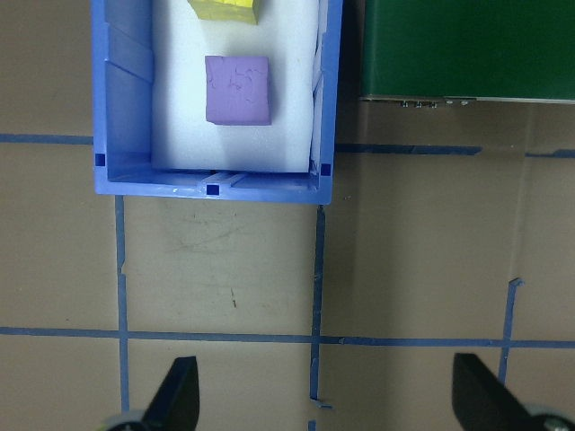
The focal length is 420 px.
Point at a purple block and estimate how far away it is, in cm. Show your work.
Position in the image: (238, 89)
Opposite edges: (237, 56), (237, 125)
Size in the image = 125 - 56 = 69 px
Real size ≈ 6.2 cm
Distance = focal length · real size / size in the image = 420 · 6.2 / 69 = 37.7 cm
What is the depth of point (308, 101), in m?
0.44
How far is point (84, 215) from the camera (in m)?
0.50
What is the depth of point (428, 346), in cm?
51.9
